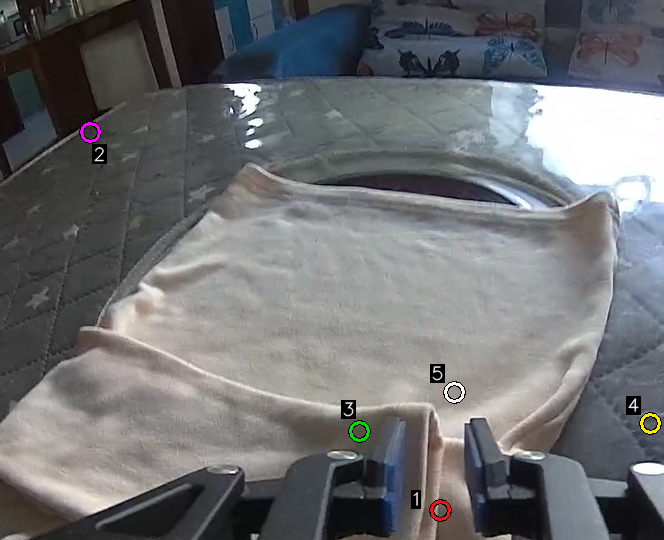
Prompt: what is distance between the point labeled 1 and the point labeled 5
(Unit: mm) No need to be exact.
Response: 96 mm

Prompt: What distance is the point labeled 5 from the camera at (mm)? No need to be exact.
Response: 233 mm

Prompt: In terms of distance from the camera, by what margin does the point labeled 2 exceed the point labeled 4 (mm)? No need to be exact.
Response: 540 mm

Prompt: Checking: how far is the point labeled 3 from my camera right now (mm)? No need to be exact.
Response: 190 mm

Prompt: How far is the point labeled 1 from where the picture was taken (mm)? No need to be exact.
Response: 141 mm

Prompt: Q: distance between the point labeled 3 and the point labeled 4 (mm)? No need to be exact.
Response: 121 mm

